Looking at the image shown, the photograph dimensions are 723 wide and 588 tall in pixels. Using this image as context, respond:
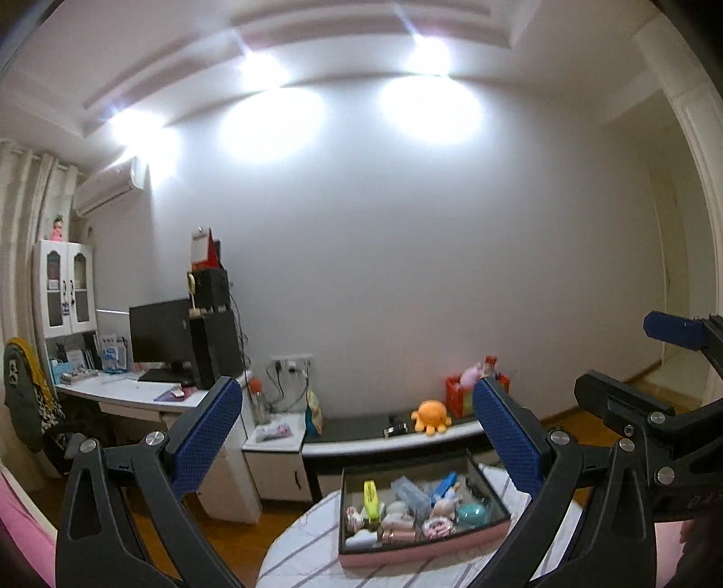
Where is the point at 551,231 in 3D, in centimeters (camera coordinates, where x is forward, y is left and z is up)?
(148.3, -131.2, 44.2)

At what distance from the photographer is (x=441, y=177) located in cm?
147.6

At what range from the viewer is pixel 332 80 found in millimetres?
1459

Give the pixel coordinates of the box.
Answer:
(420, 549)

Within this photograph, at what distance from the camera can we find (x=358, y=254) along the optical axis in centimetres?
148.9

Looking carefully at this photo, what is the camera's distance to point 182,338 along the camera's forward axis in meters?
1.333

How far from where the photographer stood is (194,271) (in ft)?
3.955

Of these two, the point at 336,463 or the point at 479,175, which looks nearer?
the point at 336,463

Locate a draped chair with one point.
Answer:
(27,398)

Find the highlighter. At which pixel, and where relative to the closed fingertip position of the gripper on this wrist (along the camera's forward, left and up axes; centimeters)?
(371,497), offset (28.3, -3.1, -33.0)

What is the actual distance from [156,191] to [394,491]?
6.986 feet

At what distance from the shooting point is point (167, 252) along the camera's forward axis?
149.7 cm

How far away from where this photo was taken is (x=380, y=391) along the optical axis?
151.0cm

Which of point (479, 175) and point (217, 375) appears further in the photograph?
point (479, 175)

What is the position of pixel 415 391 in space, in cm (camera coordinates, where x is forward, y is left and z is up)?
(150.9, -35.0, -53.7)

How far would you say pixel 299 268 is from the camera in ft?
4.892

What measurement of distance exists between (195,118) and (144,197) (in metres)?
0.687

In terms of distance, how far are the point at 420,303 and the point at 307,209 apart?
81.4 centimetres

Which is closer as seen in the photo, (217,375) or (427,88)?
(217,375)

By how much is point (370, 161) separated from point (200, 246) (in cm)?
104.4
